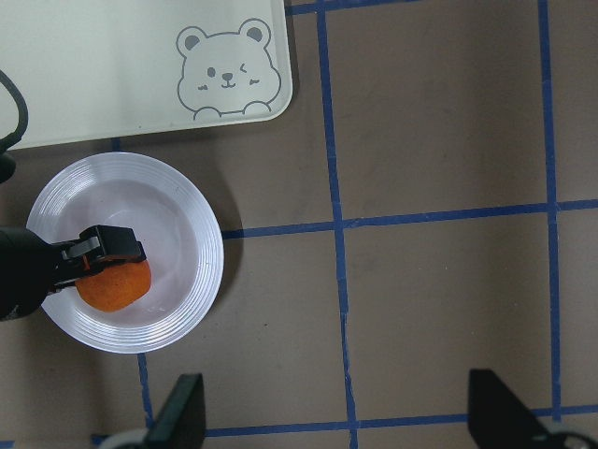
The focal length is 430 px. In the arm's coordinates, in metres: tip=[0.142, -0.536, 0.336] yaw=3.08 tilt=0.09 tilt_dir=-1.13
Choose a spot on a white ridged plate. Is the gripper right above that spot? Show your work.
White ridged plate: at (117, 189)
Spot straight below the gripper: (325, 265)
Offset right in the image: about -0.228 m
Offset up in the image: about 0.091 m
Image right, in the arm's axes = (cos(yaw), sin(yaw)) = (cos(3.08), sin(3.08)) = (-0.998, 0.062)
Image up, in the arm's axes = (-sin(yaw), cos(yaw)) = (-0.062, -0.998)
Move = offset right * image right + offset up * image up = -0.228 * (-0.998, 0.062) + 0.091 * (-0.062, -0.998) = (0.222, -0.105) m
New position = tip + move = (0.142, -0.536) + (0.222, -0.105) = (0.364, -0.641) m
Distance to move = sqrt(0.222^2 + (-0.105)^2) = 0.246 m
Lined up (within 0.02 m)? 0.246 >= 0.02, so no
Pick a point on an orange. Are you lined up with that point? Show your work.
Orange: at (108, 290)
Spot straight below the gripper: (325, 265)
Offset right in the image: about -0.208 m
Offset up in the image: about -0.009 m
Image right, in the arm's axes = (cos(yaw), sin(yaw)) = (cos(3.08), sin(3.08)) = (-0.998, 0.062)
Image up, in the arm's axes = (-sin(yaw), cos(yaw)) = (-0.062, -0.998)
Move = offset right * image right + offset up * image up = -0.208 * (-0.998, 0.062) + (-0.009) * (-0.062, -0.998) = (0.208, -0.004) m
New position = tip + move = (0.142, -0.536) + (0.208, -0.004) = (0.350, -0.540) m
Distance to move = sqrt(0.208^2 + (-0.004)^2) = 0.208 m
Lined up (within 0.02 m)? 0.208 >= 0.02, so no
